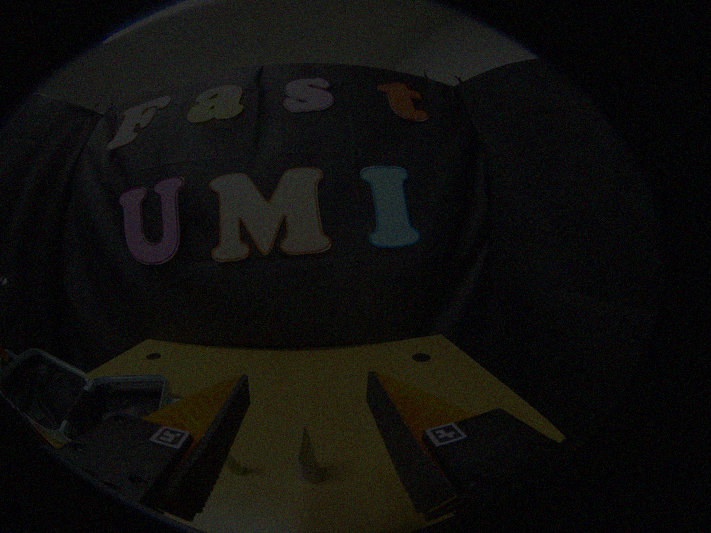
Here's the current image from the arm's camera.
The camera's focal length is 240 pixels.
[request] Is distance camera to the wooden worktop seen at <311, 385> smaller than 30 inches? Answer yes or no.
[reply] yes
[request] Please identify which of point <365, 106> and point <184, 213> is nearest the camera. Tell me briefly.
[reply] It looks like point <184, 213> is nearer.
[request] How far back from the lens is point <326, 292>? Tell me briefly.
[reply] Its depth is about 29.3 inches.
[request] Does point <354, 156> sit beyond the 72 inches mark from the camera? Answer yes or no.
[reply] no
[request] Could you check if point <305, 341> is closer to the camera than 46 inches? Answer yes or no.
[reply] yes
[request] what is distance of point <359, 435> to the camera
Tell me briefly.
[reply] Estimated at 14.2 inches.
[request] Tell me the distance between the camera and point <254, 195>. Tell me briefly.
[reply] I'd estimate 27.4 inches.
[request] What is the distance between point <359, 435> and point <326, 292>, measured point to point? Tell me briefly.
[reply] Somewhere around 19.3 inches.
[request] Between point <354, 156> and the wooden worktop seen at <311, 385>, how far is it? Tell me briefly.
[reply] Somewhere around 32.9 inches.
